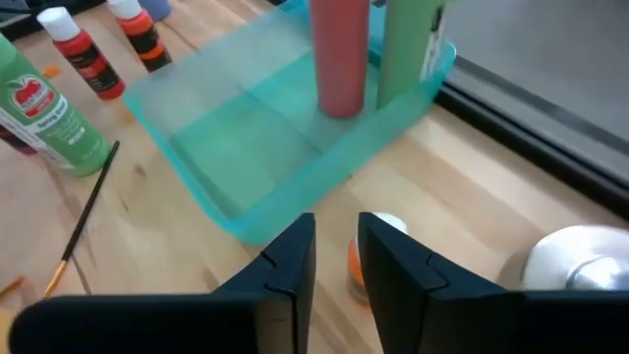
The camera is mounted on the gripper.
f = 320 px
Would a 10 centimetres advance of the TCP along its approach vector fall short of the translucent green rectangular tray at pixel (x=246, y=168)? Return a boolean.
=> true
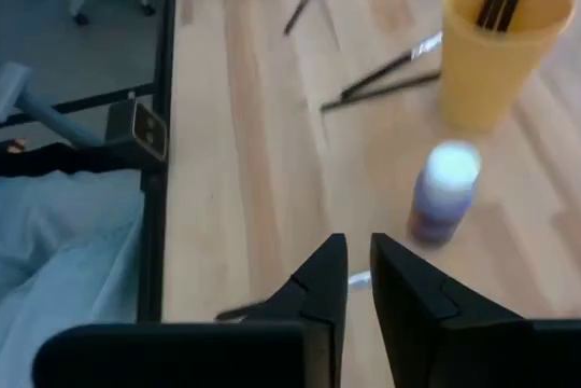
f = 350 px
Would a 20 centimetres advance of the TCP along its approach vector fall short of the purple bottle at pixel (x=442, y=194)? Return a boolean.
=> false
